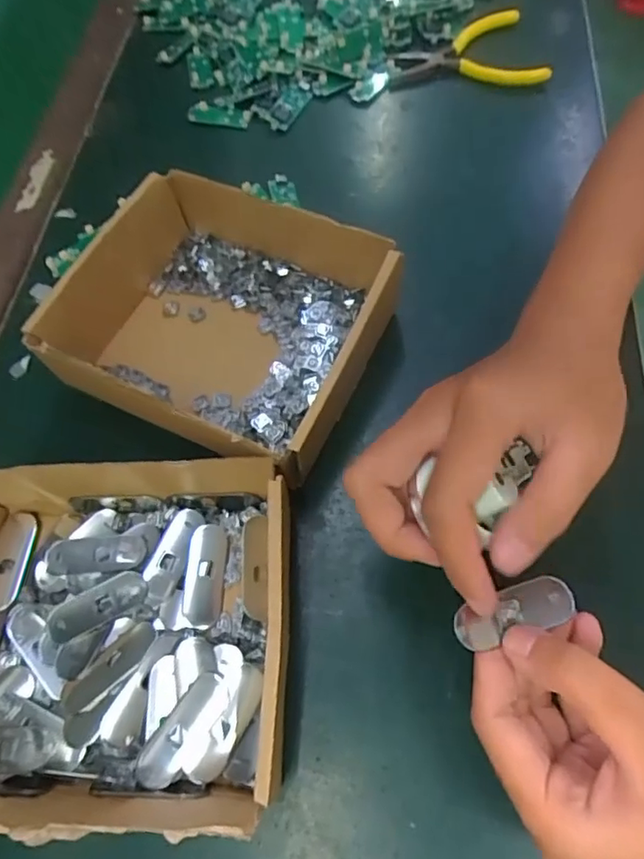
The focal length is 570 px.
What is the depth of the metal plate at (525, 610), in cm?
22.2
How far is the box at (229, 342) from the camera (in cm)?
33.0
